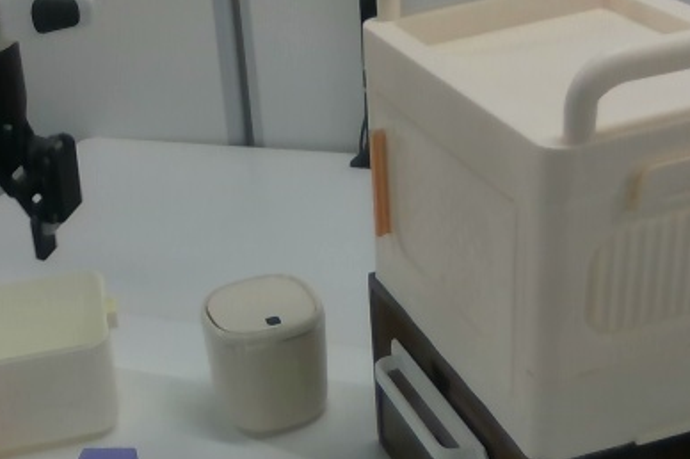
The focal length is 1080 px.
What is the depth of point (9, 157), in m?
0.753
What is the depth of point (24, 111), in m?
0.741
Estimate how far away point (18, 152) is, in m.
0.747
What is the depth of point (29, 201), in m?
0.774
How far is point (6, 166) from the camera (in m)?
0.761
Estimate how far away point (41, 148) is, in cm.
74.4
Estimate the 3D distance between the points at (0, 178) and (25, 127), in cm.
4.1
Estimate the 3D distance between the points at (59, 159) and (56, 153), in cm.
0.5
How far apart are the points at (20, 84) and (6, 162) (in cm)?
5.7
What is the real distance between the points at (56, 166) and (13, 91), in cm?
5.6
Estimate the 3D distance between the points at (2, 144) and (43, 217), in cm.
6.1
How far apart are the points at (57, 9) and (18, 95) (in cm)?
6.7
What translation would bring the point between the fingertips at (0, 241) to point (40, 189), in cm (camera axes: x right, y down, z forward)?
3.7, -3.2, -4.4
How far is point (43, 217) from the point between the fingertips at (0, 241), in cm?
6.7
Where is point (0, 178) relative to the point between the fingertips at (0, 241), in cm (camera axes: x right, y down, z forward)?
1.4, -3.5, -7.1
